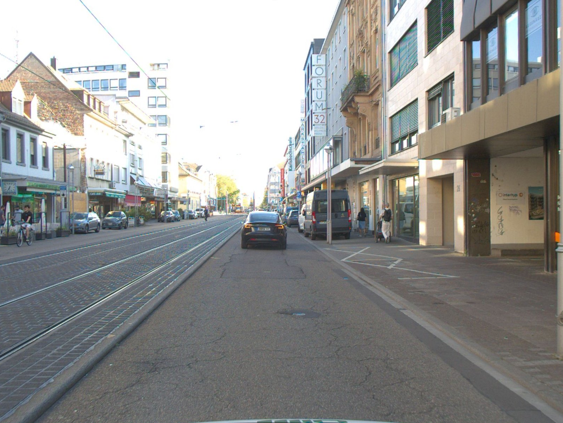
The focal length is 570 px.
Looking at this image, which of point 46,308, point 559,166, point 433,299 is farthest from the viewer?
point 559,166

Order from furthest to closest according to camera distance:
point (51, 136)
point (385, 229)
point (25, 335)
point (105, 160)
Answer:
point (105, 160) > point (51, 136) > point (385, 229) > point (25, 335)

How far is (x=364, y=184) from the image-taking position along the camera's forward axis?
121ft

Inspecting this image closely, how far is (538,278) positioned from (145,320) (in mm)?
8171

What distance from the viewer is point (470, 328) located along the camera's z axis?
7.20 meters

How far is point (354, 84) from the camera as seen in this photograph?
110 ft

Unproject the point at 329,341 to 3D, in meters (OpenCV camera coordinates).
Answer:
(0.56, 1.44, 6.64)

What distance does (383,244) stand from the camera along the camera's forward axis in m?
23.0

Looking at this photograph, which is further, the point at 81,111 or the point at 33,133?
the point at 81,111

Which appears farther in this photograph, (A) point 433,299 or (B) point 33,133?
(B) point 33,133

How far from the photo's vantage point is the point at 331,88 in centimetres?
5173

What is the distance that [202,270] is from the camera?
14.1 metres

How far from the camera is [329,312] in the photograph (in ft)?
28.2

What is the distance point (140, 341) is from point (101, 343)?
0.55m

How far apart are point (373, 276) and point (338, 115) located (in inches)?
1403

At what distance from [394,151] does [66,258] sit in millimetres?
16918

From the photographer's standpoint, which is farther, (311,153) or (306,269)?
(311,153)

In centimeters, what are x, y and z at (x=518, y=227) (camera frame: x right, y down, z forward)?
(755, 48, 1826)

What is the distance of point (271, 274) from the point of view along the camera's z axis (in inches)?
526

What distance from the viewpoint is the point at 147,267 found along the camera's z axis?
14.0m

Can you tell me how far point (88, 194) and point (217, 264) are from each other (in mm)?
41800

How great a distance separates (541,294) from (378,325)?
154 inches

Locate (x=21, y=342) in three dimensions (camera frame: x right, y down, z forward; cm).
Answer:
(-285, 137, 621)
